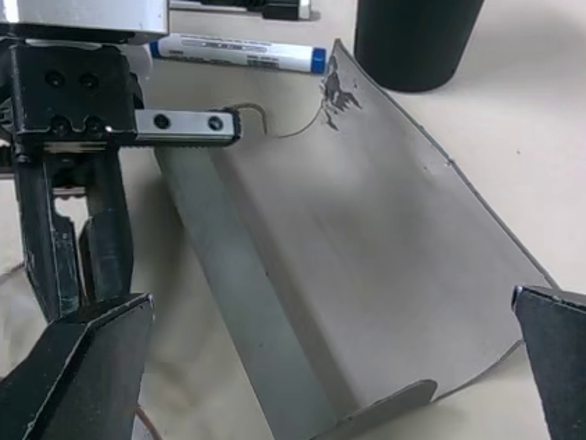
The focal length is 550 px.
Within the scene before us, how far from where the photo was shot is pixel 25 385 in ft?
0.211

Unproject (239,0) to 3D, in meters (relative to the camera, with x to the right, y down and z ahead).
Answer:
(-0.024, -0.097, 0.249)

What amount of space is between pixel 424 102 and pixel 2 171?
0.563 feet

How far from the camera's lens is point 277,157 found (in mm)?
222

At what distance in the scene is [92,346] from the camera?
0.072m

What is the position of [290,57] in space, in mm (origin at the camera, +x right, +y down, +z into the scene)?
(-1, -70, 240)

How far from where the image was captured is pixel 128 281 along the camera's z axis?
0.155 m

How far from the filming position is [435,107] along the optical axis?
245mm

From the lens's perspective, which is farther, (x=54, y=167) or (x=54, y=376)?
(x=54, y=167)

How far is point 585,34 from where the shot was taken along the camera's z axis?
27.5 cm

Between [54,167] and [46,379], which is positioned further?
[54,167]

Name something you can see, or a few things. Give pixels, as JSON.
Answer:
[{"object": "blue cap", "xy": [318, 61]}]

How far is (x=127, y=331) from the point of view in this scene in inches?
3.47

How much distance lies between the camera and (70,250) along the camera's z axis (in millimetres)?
148

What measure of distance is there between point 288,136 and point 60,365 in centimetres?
17.2

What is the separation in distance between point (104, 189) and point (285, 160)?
0.084 metres

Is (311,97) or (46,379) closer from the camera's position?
(46,379)

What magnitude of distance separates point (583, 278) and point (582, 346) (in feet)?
0.395
